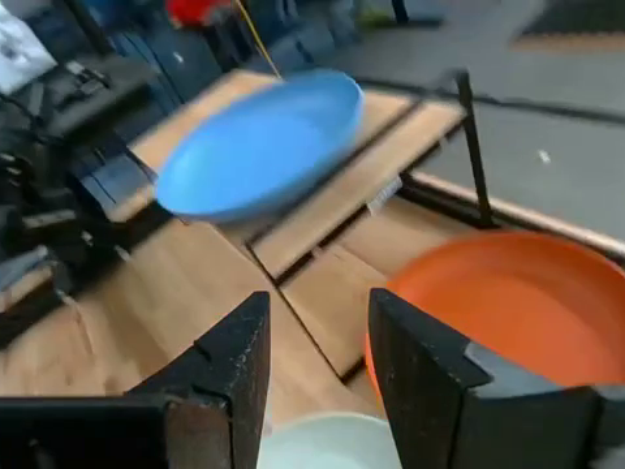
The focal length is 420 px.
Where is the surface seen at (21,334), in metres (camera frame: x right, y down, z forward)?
(-0.454, 0.155, 0.622)

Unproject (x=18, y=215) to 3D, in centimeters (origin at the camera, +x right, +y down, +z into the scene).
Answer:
(-31.9, -2.1, 43.4)

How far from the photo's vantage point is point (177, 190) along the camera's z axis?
0.350 m

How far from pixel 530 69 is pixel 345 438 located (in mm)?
2323

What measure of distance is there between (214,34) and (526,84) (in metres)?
1.743

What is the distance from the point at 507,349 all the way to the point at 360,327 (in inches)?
5.01

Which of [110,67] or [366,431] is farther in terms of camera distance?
[110,67]

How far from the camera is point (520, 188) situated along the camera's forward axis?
164.5 centimetres

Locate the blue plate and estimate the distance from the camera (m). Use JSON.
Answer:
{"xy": [261, 145], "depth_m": 0.380}

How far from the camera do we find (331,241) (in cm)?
29.7

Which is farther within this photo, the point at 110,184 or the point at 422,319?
the point at 110,184

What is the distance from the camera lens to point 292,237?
274 mm

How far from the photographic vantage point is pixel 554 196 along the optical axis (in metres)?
1.559

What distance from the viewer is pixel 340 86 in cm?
37.3

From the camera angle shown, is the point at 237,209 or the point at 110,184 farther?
the point at 110,184

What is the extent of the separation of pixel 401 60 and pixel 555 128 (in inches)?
50.07

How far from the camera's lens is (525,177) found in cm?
166.9

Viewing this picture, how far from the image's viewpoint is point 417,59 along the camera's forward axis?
8.882 feet
